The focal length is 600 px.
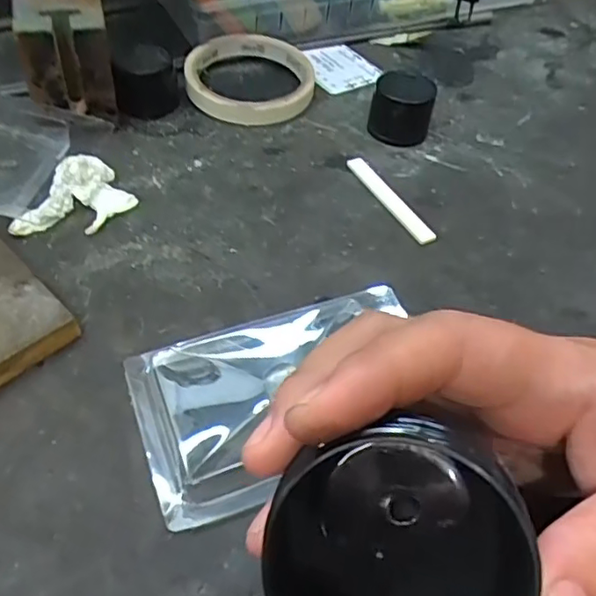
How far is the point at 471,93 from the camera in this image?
454 mm

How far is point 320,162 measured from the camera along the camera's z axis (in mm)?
391

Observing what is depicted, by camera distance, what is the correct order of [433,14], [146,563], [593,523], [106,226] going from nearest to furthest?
1. [593,523]
2. [146,563]
3. [106,226]
4. [433,14]

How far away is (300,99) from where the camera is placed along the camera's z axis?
1.376 feet

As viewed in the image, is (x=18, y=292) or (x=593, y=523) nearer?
(x=593, y=523)

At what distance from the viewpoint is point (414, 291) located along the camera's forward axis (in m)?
0.317

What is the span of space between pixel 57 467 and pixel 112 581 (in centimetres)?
5.3

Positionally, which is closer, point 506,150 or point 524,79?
point 506,150

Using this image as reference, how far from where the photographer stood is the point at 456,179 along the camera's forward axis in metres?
0.383

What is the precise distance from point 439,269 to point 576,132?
7.19 inches

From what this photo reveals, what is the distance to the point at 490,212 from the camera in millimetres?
364

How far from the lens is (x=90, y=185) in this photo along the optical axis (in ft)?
1.139

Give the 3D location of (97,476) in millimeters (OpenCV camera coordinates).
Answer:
(-80, 72, 242)

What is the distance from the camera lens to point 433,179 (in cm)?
38.2

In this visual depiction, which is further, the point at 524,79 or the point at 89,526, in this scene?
the point at 524,79

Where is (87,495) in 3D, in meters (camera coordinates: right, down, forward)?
(-0.082, 0.077, 0.236)

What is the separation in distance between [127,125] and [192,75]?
0.188ft

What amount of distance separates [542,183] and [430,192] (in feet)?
0.252

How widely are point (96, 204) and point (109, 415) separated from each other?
137 millimetres

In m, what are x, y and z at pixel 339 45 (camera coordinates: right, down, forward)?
(0.034, -0.206, 0.492)

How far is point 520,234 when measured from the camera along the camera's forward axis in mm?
352

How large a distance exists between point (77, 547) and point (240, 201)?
0.678ft

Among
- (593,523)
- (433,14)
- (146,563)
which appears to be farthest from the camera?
(433,14)
